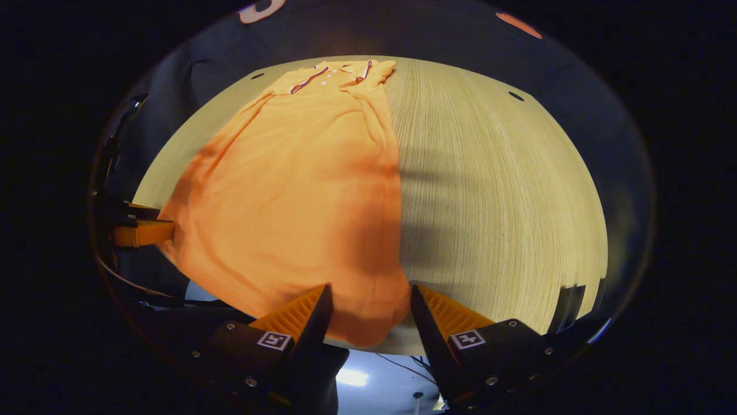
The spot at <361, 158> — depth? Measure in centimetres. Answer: About 19 centimetres
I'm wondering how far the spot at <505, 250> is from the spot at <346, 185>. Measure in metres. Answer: About 0.17 metres
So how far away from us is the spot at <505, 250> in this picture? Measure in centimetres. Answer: About 14 centimetres
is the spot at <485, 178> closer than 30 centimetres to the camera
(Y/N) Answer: Y
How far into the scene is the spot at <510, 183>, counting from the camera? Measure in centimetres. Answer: About 17 centimetres
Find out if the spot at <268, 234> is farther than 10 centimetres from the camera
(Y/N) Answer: Y
